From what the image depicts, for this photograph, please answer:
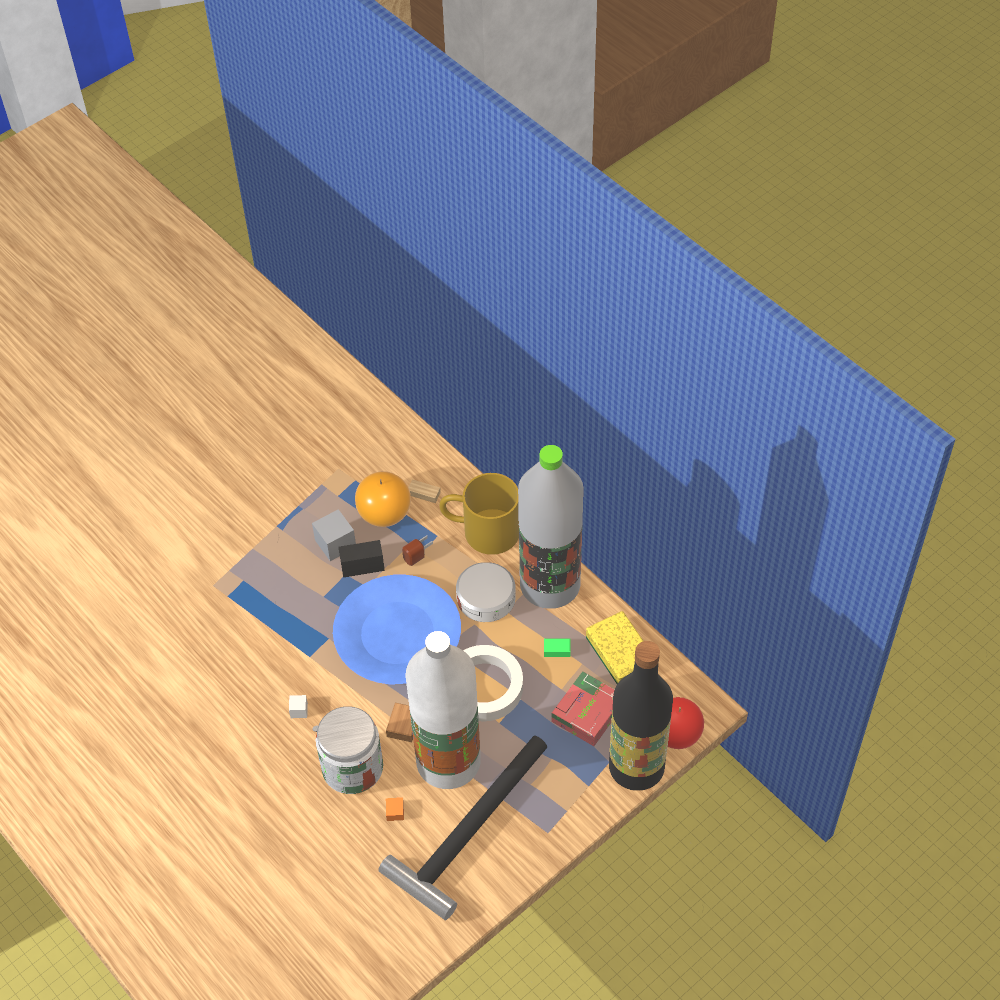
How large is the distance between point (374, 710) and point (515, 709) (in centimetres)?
19.5

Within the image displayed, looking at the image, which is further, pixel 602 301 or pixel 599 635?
pixel 602 301

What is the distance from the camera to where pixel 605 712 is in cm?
244.2

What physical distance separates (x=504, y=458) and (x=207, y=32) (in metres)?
1.814

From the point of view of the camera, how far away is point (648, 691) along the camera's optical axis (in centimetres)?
222.5

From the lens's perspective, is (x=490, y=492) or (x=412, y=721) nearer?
(x=412, y=721)

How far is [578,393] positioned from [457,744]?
886 mm

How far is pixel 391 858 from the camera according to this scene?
2326 millimetres

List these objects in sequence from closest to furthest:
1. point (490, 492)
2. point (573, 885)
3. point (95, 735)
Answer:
point (95, 735), point (490, 492), point (573, 885)

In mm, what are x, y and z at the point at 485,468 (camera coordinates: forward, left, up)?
(3517, 28, 62)

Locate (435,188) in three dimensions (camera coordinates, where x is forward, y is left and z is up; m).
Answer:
(3.002, 0.108, 0.522)

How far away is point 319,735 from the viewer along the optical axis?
234.3cm

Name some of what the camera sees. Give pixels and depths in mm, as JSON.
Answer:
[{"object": "hammer", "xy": [460, 837], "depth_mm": 2341}, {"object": "block", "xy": [298, 706], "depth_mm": 2462}]

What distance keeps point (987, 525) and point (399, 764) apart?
1.714 metres

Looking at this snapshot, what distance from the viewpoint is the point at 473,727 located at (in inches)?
91.13

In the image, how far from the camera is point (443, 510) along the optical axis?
2621 millimetres

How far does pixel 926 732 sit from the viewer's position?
3404 mm

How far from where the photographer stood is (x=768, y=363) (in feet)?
8.252
